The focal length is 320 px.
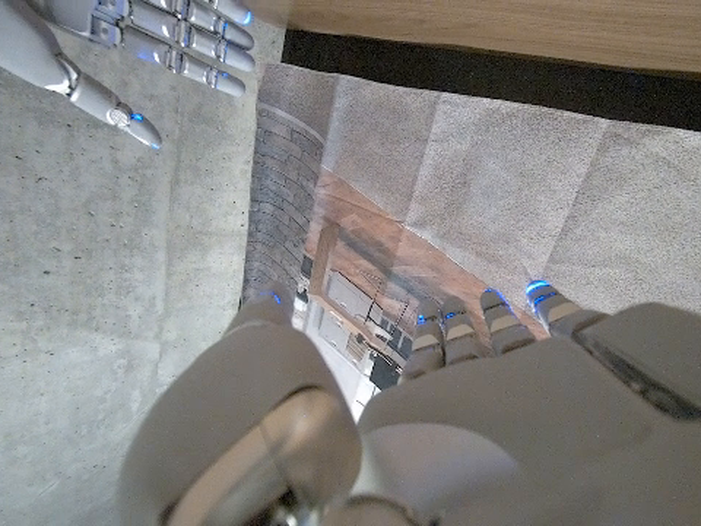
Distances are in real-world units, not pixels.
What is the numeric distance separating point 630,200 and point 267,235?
0.710m

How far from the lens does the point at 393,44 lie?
23.65 inches

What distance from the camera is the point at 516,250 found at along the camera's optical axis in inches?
16.87

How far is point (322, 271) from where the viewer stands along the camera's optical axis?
27.56 inches

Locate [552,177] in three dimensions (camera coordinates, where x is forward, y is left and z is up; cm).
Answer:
(39.6, -25.9, 10.0)

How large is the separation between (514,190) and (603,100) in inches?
5.49

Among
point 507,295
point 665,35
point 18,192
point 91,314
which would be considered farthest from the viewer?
point 91,314

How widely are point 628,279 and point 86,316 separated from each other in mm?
1069

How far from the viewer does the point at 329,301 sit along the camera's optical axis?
691 millimetres

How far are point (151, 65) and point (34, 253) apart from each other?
0.424m

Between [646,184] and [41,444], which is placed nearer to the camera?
[646,184]

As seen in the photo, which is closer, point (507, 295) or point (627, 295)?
point (627, 295)

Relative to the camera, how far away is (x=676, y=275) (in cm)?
31.8

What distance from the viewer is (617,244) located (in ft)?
1.156

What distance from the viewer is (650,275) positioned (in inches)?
13.08

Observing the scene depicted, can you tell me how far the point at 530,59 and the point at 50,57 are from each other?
535 millimetres

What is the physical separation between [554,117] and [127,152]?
2.680 feet

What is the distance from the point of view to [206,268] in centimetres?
99.1

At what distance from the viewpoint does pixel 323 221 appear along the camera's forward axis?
0.688m

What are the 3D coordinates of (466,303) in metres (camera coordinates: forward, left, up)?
(0.481, -0.179, -0.057)

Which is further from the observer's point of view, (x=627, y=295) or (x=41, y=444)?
(x=41, y=444)

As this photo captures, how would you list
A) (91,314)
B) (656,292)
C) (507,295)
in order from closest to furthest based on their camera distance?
1. (656,292)
2. (507,295)
3. (91,314)

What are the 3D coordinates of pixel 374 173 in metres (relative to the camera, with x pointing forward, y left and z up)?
(0.589, -0.046, 0.147)
